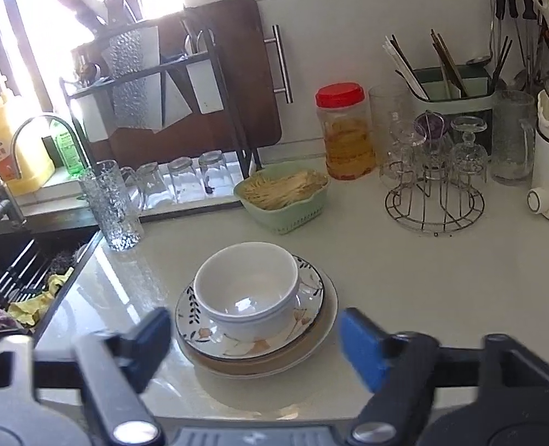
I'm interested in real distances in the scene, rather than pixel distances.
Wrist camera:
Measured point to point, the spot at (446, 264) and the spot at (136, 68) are 57.7 centimeters apart.
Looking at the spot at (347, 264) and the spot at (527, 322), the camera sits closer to the spot at (527, 322).
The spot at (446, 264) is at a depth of 52.5 centimeters.
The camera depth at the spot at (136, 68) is 62.0 centimeters.
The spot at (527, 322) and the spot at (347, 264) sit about 26.6 centimeters from each other.
